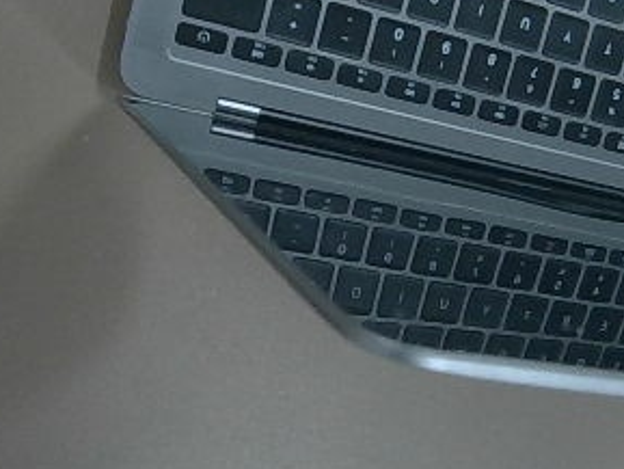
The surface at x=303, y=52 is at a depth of 33.1cm.
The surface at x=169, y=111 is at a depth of 31.5cm.
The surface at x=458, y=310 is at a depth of 15.9cm.
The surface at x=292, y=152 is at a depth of 33.5cm.
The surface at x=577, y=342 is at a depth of 15.7cm.
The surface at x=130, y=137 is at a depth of 32.7cm.
